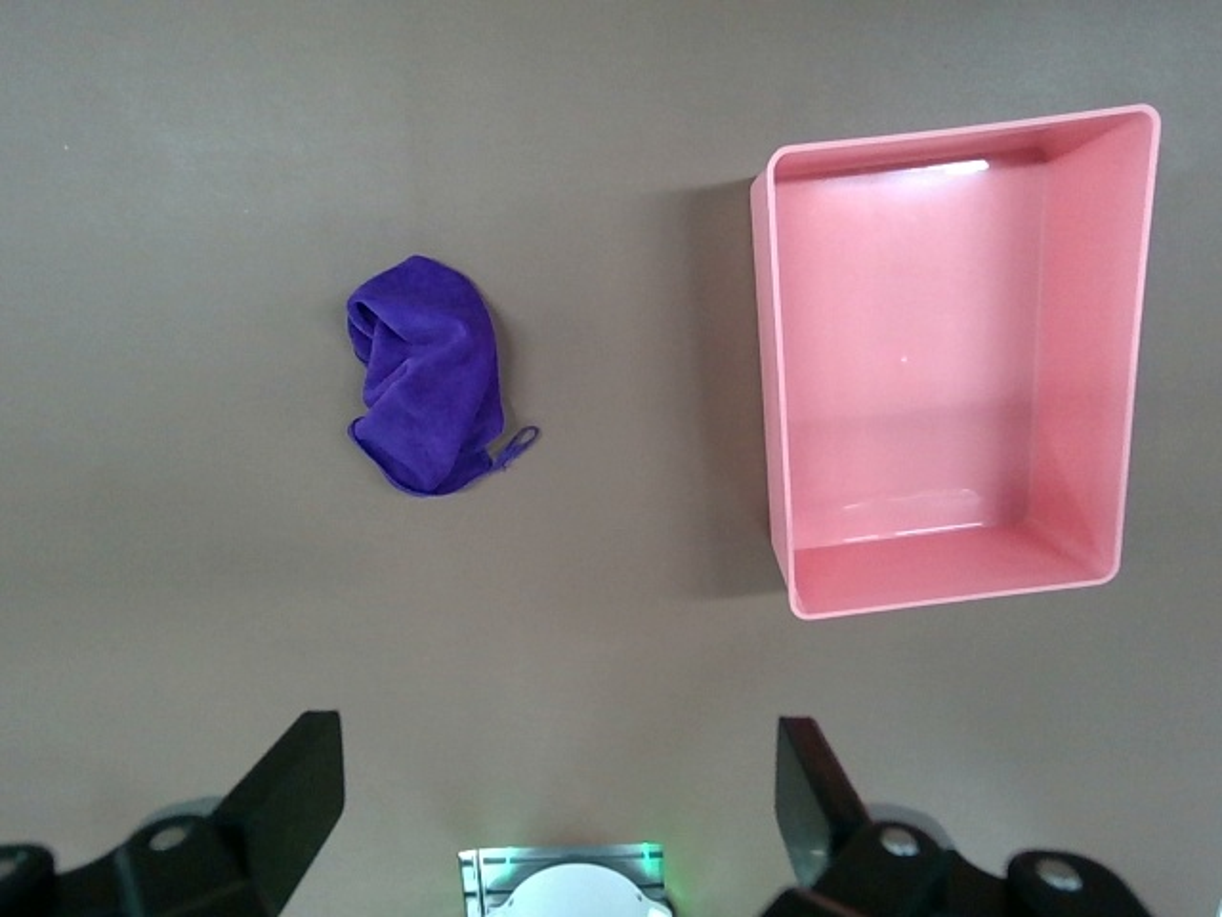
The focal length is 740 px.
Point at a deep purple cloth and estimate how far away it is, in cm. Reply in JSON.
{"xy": [422, 335], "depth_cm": 51.8}
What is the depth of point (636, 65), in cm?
51.8
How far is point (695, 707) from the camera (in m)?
0.67
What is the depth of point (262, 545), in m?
0.61
